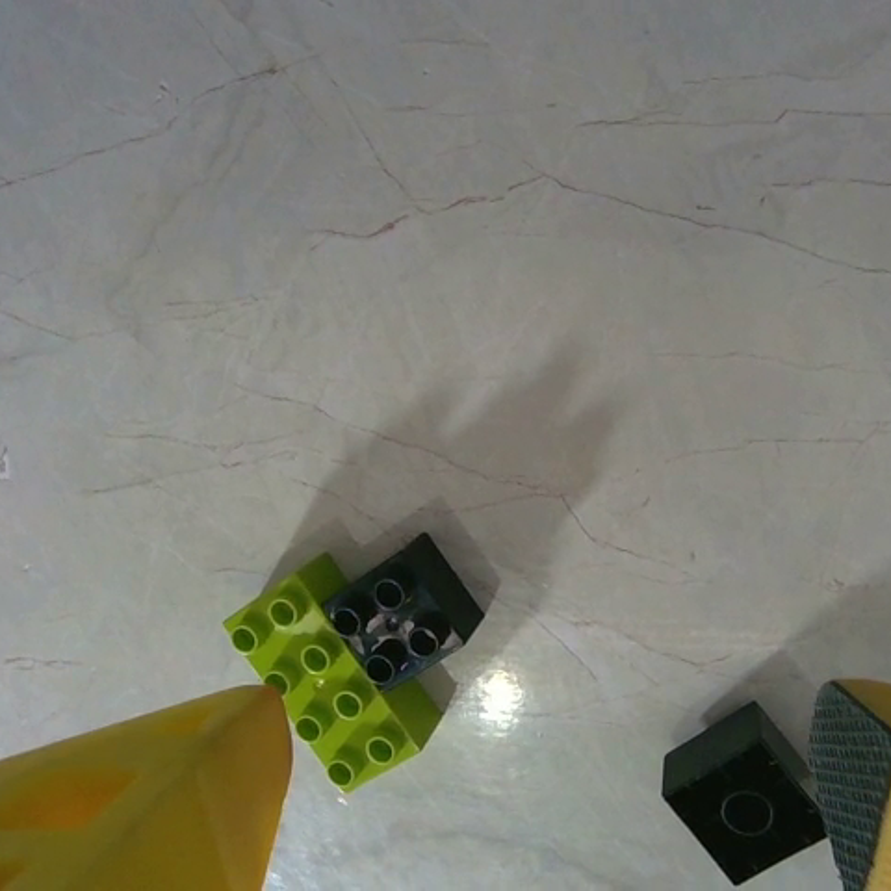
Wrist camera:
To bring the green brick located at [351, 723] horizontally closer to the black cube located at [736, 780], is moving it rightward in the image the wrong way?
No

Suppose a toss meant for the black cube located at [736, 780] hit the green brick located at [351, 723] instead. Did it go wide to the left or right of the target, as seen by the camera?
Left

